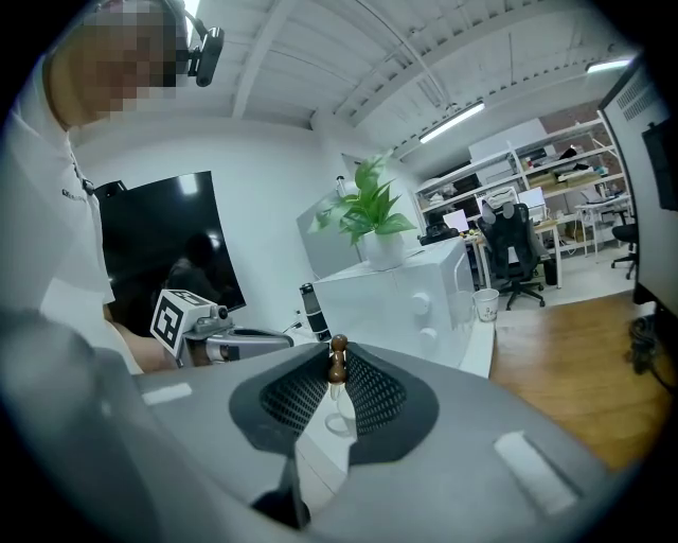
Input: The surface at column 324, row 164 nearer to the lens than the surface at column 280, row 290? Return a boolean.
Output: False
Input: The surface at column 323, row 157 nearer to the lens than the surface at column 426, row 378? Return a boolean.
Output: False
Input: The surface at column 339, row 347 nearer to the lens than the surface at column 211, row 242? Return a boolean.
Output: True
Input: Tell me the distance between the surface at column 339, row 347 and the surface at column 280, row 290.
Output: 114.9 cm.
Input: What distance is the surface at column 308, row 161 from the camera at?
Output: 149.2 cm.
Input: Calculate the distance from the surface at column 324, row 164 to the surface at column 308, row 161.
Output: 20.1 cm.
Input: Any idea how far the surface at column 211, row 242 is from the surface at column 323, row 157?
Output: 159.5 cm.
